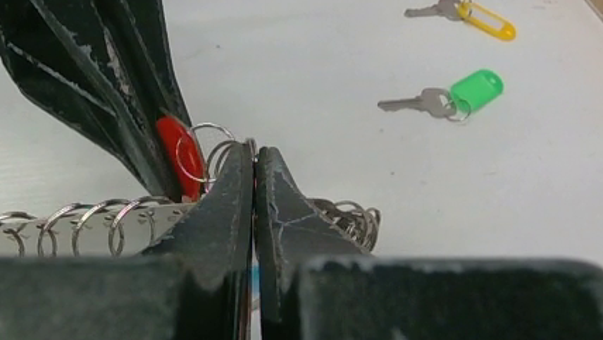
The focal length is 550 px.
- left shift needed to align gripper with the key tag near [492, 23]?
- no
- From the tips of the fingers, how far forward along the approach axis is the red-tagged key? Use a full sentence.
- Depth-wise, along the approach, the red-tagged key lies in front of the fingers by 1.4 cm.
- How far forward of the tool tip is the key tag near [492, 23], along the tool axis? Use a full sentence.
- To be level with the key tag near [492, 23], the gripper must still advance 23.3 cm.
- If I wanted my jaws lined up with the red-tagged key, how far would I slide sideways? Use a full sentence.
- The lateral shift required before the jaws line up with the red-tagged key is 2.4 cm left.
